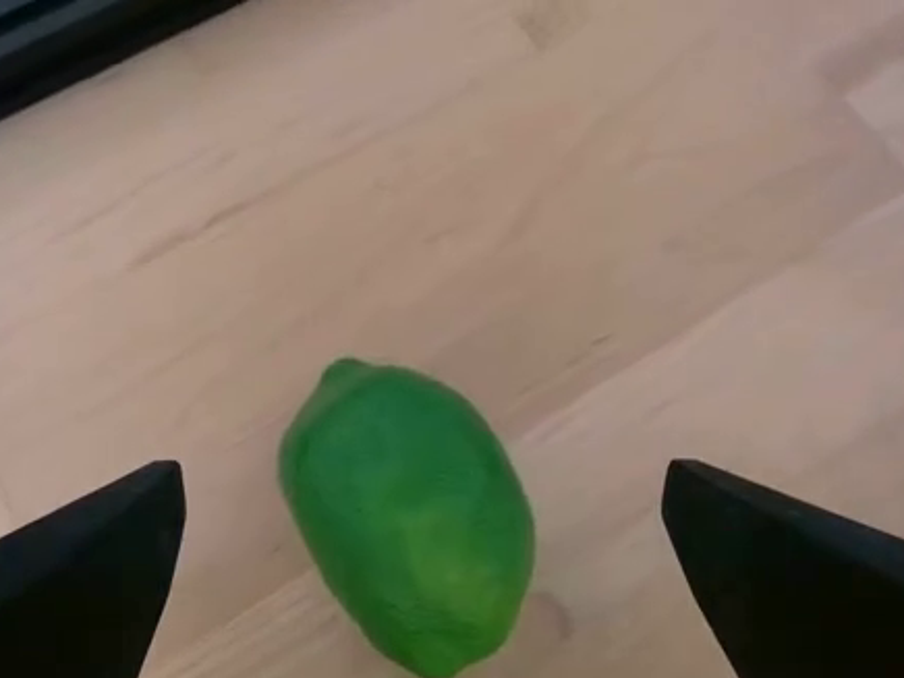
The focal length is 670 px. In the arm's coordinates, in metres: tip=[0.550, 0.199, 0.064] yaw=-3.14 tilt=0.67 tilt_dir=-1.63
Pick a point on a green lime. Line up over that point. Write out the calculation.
Green lime: at (407, 515)
Spot straight below the gripper: (414, 505)
Offset right in the image ~ -0.001 m
Offset up in the image ~ -0.001 m
Image right, in the arm's axes = (cos(yaw), sin(yaw)) = (cos(-3.14), sin(-3.14)) = (-1.000, -0.002)
Image up, in the arm's axes = (-sin(yaw), cos(yaw)) = (0.002, -1.000)
Move = offset right * image right + offset up * image up = -0.001 * (-1.000, -0.002) + (-0.001) * (0.002, -1.000) = (0.001, 0.001) m
Goal = tip + move = (0.550, 0.199) + (0.001, 0.001) = (0.551, 0.200) m
Length of the move = sqrt(0.001**2 + 0.001**2) = 0.001 m
Lined up already (within 0.02 m)? 0.001 < 0.02, so yes
